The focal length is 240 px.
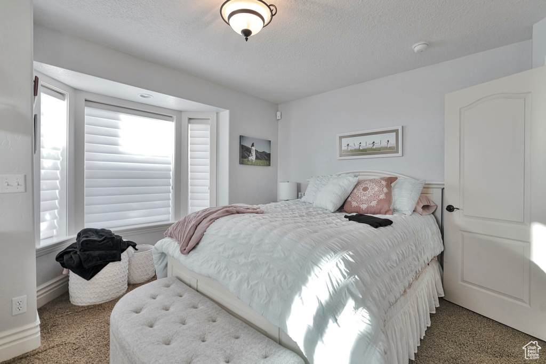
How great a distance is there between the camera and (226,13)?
174 cm

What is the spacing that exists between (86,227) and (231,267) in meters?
2.26

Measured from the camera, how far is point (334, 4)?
1803 mm

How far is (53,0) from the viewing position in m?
1.78

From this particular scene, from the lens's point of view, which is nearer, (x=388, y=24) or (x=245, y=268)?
(x=245, y=268)

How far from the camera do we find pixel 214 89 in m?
3.36

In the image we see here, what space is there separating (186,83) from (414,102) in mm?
2809

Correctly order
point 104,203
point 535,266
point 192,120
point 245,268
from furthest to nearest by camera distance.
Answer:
point 192,120 > point 104,203 > point 535,266 > point 245,268

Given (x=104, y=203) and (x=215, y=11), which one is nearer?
(x=215, y=11)

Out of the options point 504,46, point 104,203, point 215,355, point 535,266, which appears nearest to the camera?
point 215,355

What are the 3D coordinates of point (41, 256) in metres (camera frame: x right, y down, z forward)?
(-2.16, 0.69, 2.25)

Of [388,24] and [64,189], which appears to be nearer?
[388,24]

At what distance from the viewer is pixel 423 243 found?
1984 mm

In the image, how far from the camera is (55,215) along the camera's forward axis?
251 cm

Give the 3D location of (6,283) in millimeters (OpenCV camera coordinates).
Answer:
(-1752, 670, 1584)

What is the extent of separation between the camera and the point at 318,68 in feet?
9.45

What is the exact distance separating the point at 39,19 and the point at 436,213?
4.11 m

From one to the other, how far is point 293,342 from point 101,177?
286 cm

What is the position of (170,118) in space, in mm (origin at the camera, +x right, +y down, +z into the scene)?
(-1489, -921, 3494)

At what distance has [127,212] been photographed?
3086mm

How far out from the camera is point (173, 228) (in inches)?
85.9

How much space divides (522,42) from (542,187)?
145cm

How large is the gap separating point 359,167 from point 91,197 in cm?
340
